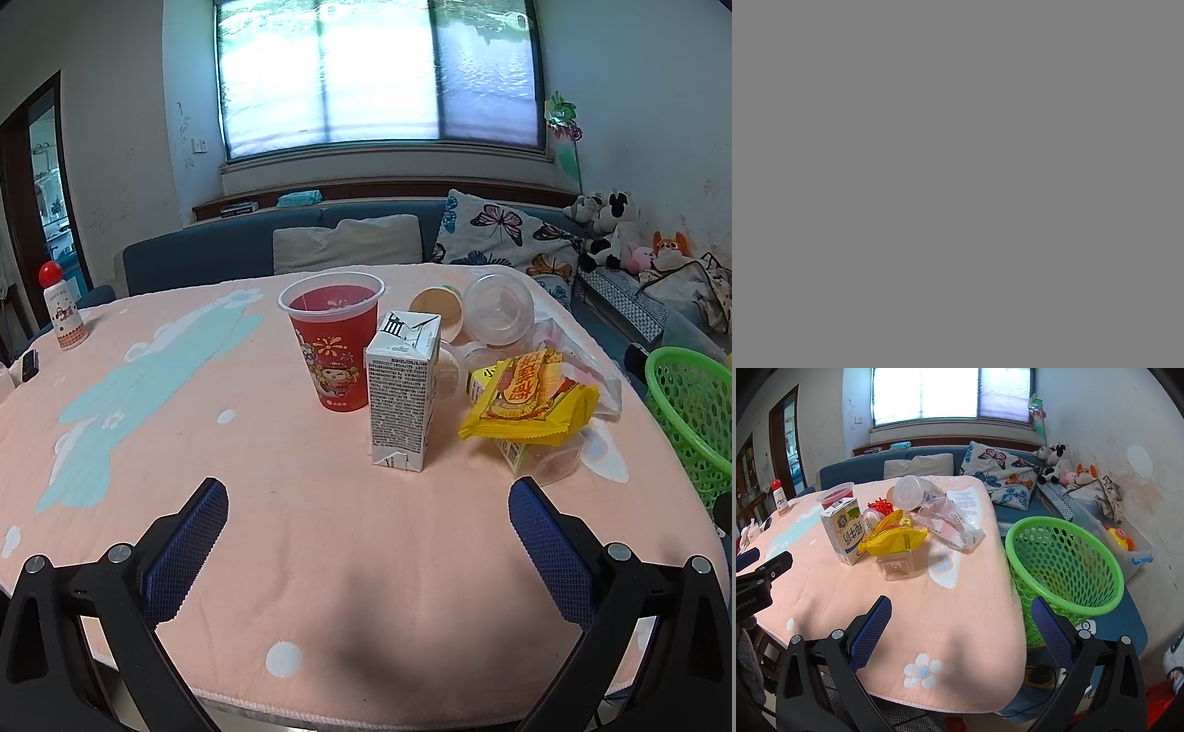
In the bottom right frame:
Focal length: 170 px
Find the depth of the carton @ column 844, row 530. No need to be exact. -> Its depth is about 9 inches.
Give the depth of the green basket @ column 1063, row 564 relative to the camera. No need to be exact. -> I'd say 16 inches.
Does the spot at column 906, row 536 lie beyond 20 inches of the camera? Return a boolean. -> false
